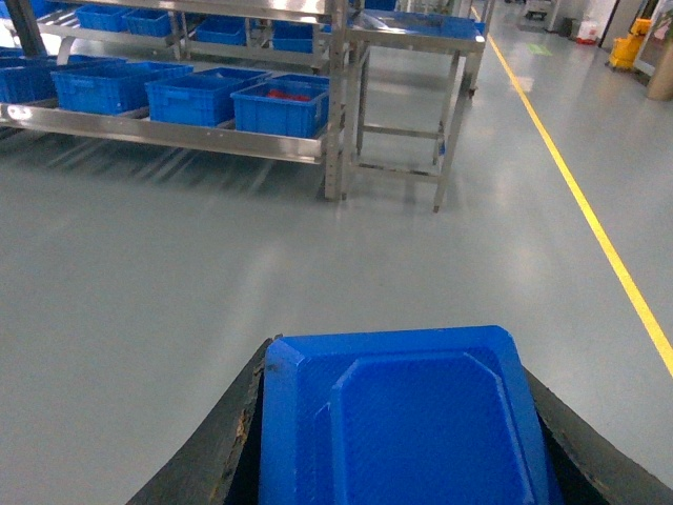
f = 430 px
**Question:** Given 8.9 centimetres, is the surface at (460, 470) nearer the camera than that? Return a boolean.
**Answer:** True

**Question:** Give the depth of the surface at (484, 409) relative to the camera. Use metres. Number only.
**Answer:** 0.073

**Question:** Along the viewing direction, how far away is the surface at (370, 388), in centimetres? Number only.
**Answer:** 6.6

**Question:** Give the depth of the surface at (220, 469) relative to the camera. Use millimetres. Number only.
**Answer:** 66

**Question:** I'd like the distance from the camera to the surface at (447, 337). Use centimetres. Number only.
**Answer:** 7.2

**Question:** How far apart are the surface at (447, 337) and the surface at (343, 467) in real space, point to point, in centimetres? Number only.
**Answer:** 2.7

